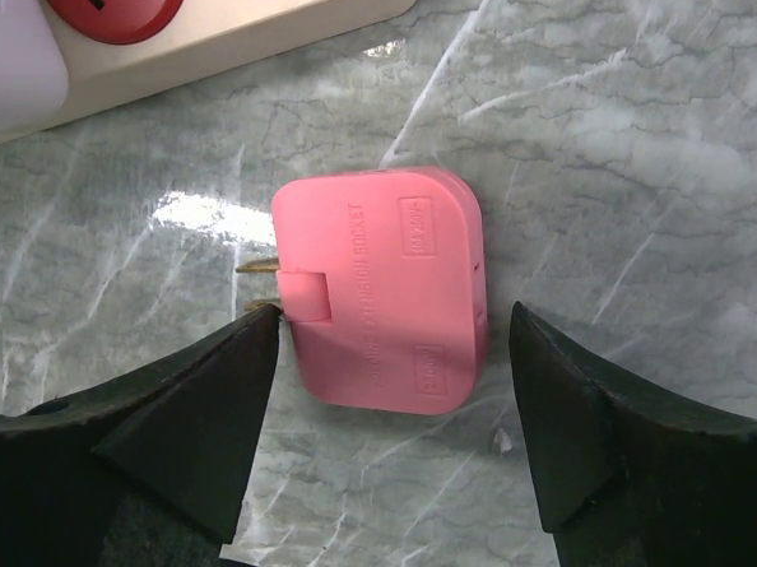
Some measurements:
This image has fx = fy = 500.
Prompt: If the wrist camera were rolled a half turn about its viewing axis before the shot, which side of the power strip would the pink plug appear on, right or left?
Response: left

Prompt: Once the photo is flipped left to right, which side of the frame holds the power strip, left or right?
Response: right

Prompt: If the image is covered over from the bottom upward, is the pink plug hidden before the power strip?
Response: yes

